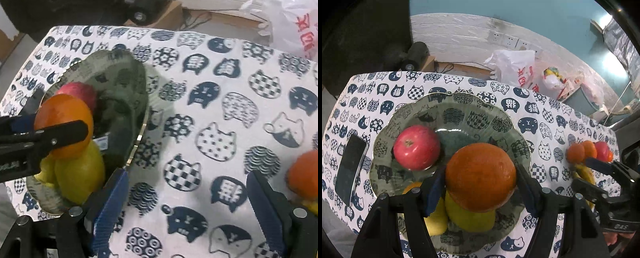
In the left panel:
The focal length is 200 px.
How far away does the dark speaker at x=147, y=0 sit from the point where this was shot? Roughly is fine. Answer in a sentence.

The camera sees the dark speaker at x=147, y=0 at a depth of 0.69 m.

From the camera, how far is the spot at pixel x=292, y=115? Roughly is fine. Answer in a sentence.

The photo places the spot at pixel x=292, y=115 at a depth of 0.18 m.

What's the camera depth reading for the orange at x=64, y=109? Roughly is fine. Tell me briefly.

The orange at x=64, y=109 is at a depth of 0.17 m.

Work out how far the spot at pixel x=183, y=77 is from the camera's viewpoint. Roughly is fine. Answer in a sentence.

The distance from the camera to the spot at pixel x=183, y=77 is 0.25 m.

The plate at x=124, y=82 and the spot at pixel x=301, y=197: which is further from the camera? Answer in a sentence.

Between the plate at x=124, y=82 and the spot at pixel x=301, y=197, the object deeper in the scene is the plate at x=124, y=82.

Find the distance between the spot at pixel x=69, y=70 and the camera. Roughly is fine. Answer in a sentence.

The camera sees the spot at pixel x=69, y=70 at a depth of 0.31 m.

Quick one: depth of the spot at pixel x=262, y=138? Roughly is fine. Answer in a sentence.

The camera depth at the spot at pixel x=262, y=138 is 0.19 m.

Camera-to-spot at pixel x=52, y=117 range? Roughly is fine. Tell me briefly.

The depth of the spot at pixel x=52, y=117 is 0.16 m.

